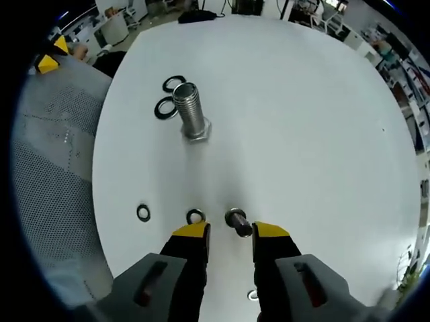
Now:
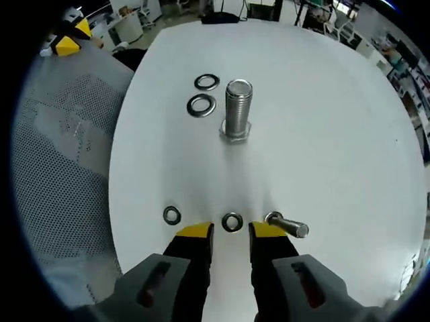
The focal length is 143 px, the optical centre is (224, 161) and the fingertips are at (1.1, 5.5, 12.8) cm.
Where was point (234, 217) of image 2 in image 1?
[197, 214]
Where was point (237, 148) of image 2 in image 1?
[197, 147]
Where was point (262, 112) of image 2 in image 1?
[233, 108]
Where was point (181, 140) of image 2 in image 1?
[148, 143]
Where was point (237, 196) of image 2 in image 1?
[201, 194]
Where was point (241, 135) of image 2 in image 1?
[200, 135]
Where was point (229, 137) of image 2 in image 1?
[189, 137]
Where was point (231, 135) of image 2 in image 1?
[191, 135]
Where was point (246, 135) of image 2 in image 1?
[206, 134]
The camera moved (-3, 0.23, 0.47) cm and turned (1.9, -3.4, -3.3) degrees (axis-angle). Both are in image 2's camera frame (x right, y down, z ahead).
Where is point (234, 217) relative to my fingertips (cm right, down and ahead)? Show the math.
Match in image 1: (197, 214)
Lens distortion: small
Without the rotation = (197, 214) rotated by (-1.9, 3.4, 3.3) degrees = (202, 217)
Parallax in x = 202 - 234 = -32 px
Pixels from centre = 202 - 224 = -22 px
Depth = (focal length * move right - pixels from centre * move ahead) / parallax = (143 * (-3) - (-22) * 0.47) / (-32) = (-429 - (-10.34)) / (-32) = -418.66 / (-32) = 13.1 cm
Right of the camera ≈ 1.0 cm
Down from the camera ≈ 5.6 cm
From the fingertips = (right, down, depth) - fingertips = (1.0, 5.6, 13.1) - (1.1, 5.5, 12.8) = (-0.1, 0.1, 0.3) cm
Between the fingers? yes
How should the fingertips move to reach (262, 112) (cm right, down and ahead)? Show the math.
Match in image 1: (233, 108)
Lens distortion: too large to triangulate
Estimated depth ≈ 16.1 cm
Right of the camera ≈ 4.6 cm
Down from the camera ≈ -5.9 cm
From the fingertips = (right, down, depth) - fingertips = (4.6, -5.9, 16.1) - (1.1, 5.5, 12.8) = (3.5, -11.4, 3.3) cm
Between the fingers? no
